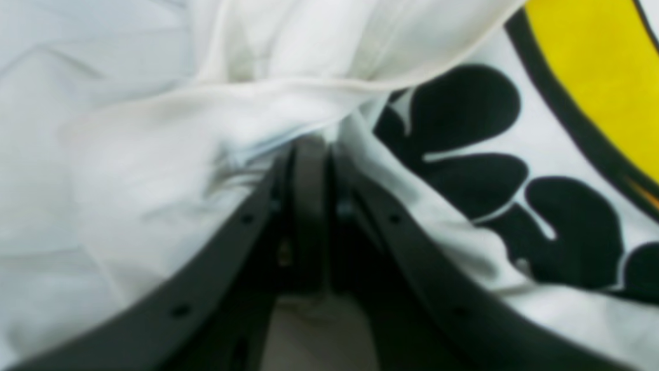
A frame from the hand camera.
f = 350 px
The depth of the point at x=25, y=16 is one hundred fifty-one millimetres.
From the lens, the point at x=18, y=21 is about one hundred fifty millimetres away.
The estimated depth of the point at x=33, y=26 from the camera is one hundred fifty-one millimetres.
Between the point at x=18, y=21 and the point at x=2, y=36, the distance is ten millimetres.
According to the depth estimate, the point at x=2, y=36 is one hundred fifty millimetres from the camera.
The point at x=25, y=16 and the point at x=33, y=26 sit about six millimetres from each other.
